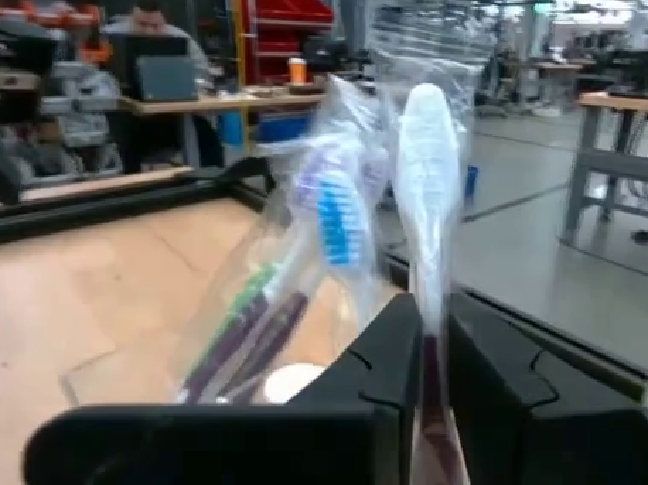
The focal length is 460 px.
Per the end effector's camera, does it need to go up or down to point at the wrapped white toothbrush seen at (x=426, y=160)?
Up in the wrist-cam view.
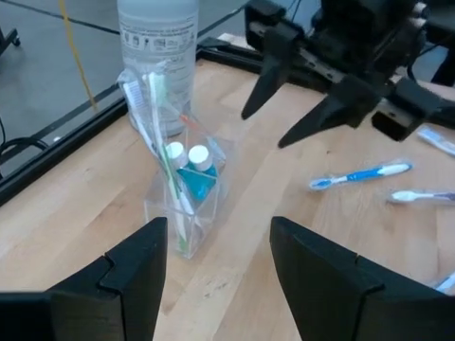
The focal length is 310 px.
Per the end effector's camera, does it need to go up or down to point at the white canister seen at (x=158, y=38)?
Up in the wrist-cam view.
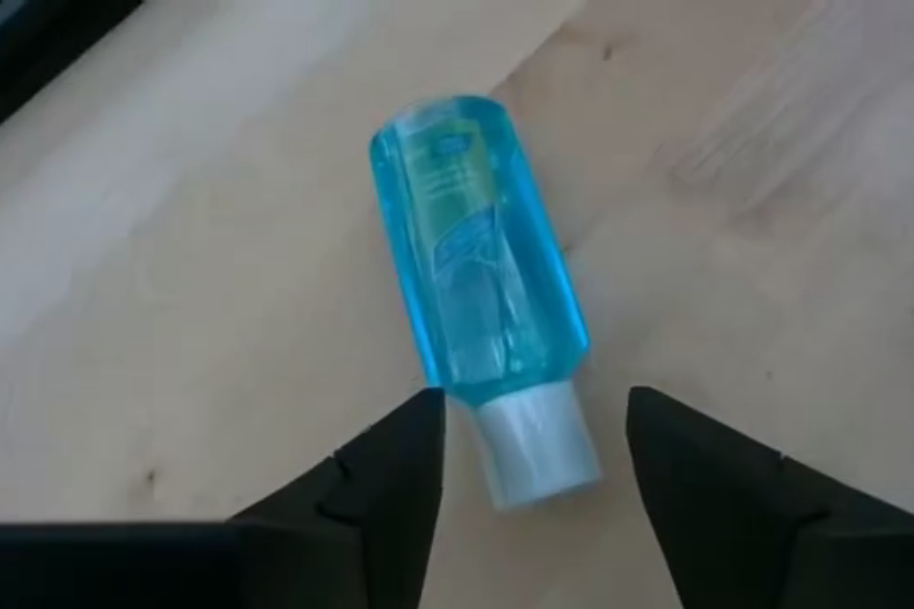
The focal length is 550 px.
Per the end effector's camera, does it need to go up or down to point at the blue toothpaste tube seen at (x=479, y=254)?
Up in the wrist-cam view.
